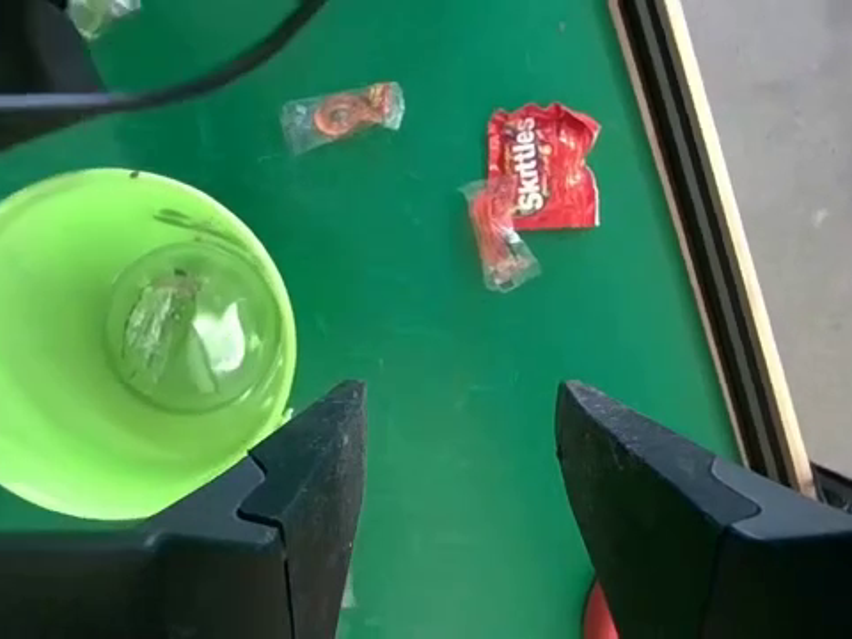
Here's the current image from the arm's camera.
Numbering the items starting from the image's left edge, which gets number 1, the green cup or the red packet at 540,139?
the green cup
Is the x-value of the green cup larger than that of the red packet at 540,139 in the image?
no
